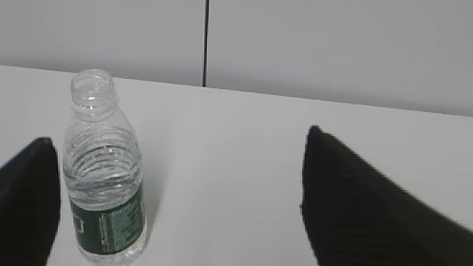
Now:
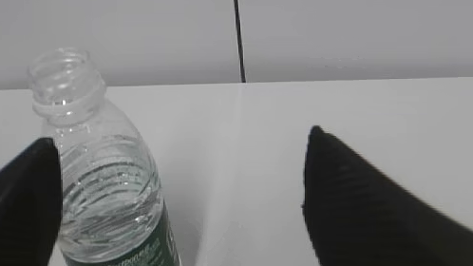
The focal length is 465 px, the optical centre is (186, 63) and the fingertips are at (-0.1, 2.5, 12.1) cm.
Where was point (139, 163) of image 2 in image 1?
[130, 148]
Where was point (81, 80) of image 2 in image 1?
[104, 94]
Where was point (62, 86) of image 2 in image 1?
[92, 98]
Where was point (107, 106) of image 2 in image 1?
[117, 110]
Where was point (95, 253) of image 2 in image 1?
[93, 204]
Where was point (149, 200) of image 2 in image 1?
[135, 174]
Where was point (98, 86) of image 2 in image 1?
[114, 99]
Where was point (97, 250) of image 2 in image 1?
[95, 202]
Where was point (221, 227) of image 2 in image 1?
[180, 197]
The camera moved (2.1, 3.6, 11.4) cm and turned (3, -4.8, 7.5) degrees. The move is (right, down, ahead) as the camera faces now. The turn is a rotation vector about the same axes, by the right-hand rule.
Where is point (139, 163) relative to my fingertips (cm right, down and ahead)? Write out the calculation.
Same point in image 1: (130, 148)
Lens distortion: small
With the camera's turn undone = (130, 148) rotated by (-3, 4.8, -7.5) degrees = (182, 177)
Parallax in x = 182 - 139 = 43 px
Pixels from centre = 182 - 186 = -4 px
Depth = (focal length * move right - pixels from centre * move ahead) / parallax = (465 * 2.1 - (-4) * 11.4) / 43 = (976.5 - (-45.6)) / 43 = 1022.1 / 43 = 23.8 cm
Right of the camera = (x - centre x) * depth / focal length = (139 - 186) * 23.8 / 465 = -2.4 cm
Down from the camera = (y - centre y) * depth / focal length = (163 - 63) * 23.8 / 465 = 5.1 cm
Offset = (right, down, depth) - fingertips = (-2.4, 5.1, 23.8) - (-0.1, 2.5, 12.1) = (-2.3, 2.6, 11.7) cm
Would closing now pinch that exact spot? no
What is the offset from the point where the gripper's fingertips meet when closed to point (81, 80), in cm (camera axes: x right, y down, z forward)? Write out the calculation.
Same point in image 1: (104, 94)
Lens distortion: small
With the camera's turn undone = (104, 94) rotated by (-3, 4.8, -7.5) degrees = (150, 126)
Parallax in x = 150 - 81 = 69 px
Pixels from centre = 150 - 186 = -36 px
Depth = (focal length * move right - pixels from centre * move ahead) / parallax = (465 * 2.1 - (-36) * 11.4) / 69 = (976.5 - (-410.4)) / 69 = 1386.9 / 69 = 20.1 cm
Right of the camera = (x - centre x) * depth / focal length = (81 - 186) * 20.1 / 465 = -4.5 cm
Down from the camera = (y - centre y) * depth / focal length = (80 - 63) * 20.1 / 465 = 0.7 cm
Offset = (right, down, depth) - fingertips = (-4.5, 0.7, 20.1) - (-0.1, 2.5, 12.1) = (-4.4, -1.8, 8.0) cm
Would closing now pinch that exact spot? no
